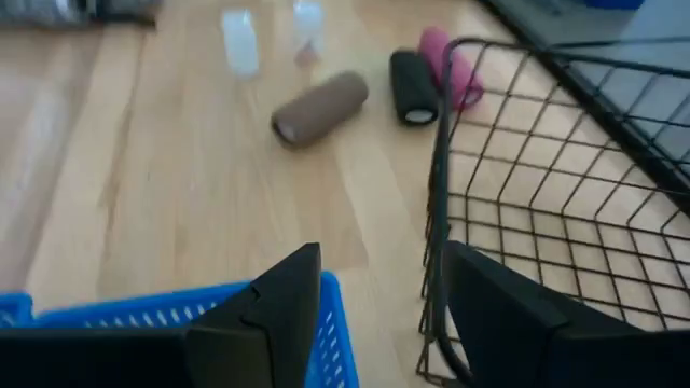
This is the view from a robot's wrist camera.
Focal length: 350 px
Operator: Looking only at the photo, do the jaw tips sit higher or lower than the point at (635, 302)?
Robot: higher
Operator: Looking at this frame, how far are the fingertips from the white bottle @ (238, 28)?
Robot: about 33.2 centimeters
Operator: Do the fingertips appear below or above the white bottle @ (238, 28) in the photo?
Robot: below
